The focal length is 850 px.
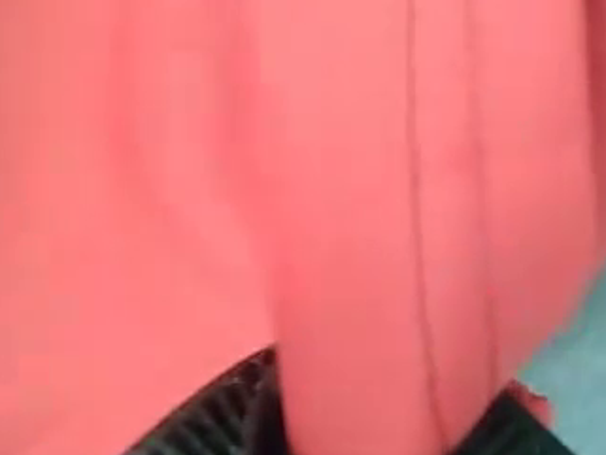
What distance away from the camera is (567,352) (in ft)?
0.550

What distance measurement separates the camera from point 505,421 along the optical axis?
11.0cm

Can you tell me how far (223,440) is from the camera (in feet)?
0.350

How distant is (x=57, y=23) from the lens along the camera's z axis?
155 mm

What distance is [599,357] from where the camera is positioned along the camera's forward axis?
0.167 m
